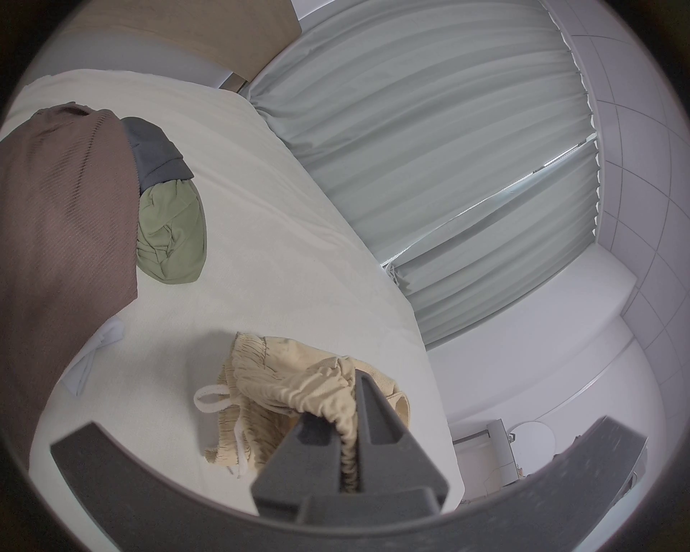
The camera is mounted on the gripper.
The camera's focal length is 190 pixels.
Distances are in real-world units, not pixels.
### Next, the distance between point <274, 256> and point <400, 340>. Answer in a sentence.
A string stretched from point <274, 256> to point <400, 340> would measure 26.4 in.

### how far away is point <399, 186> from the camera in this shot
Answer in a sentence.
From the lens, point <399, 186> is about 40.9 in away.

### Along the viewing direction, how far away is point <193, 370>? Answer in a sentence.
The z-distance from the camera to point <193, 370> is 5.7 in.

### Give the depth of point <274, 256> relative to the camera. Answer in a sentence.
The range from the camera to point <274, 256> is 14.0 in.

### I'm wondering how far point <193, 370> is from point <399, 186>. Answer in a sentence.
A string stretched from point <399, 186> to point <193, 370> would measure 47.3 in.

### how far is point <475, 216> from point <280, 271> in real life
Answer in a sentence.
The straight-line distance between point <280, 271> and point <475, 216> is 53.6 in.

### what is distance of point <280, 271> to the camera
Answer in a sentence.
From the lens, point <280, 271> is about 13.8 in away.

